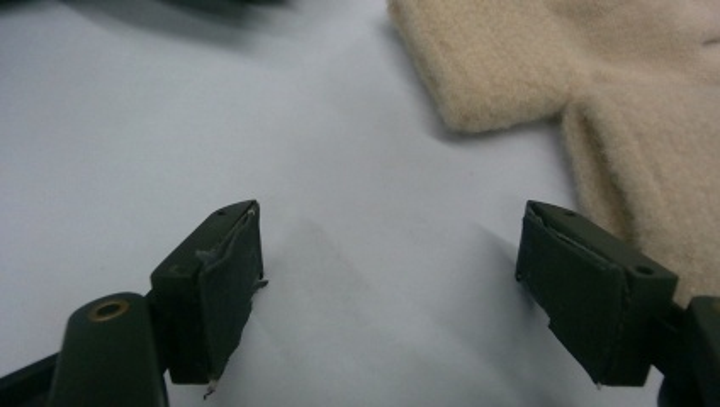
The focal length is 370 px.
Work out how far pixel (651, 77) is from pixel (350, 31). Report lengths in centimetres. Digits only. 11.4
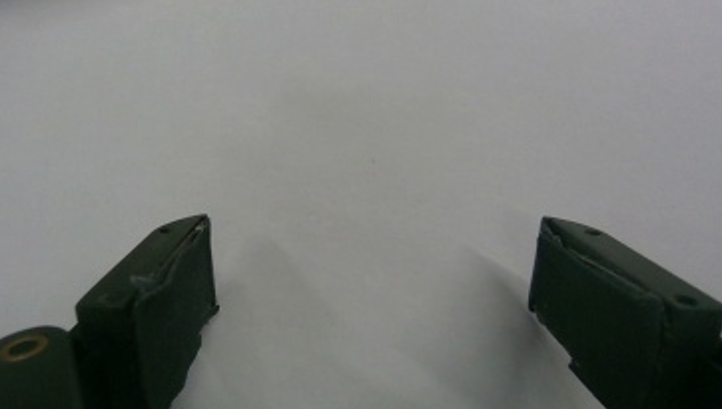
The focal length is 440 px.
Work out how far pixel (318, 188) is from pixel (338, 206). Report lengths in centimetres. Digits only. 0.8
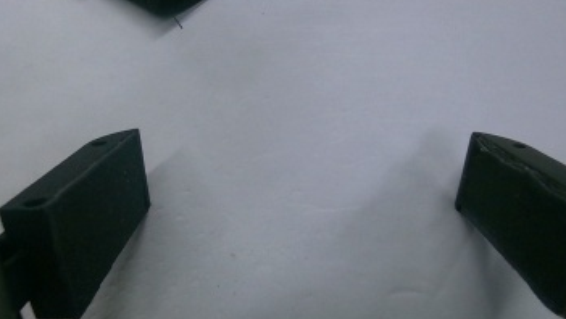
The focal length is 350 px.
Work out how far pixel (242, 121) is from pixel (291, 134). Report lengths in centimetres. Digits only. 1.6
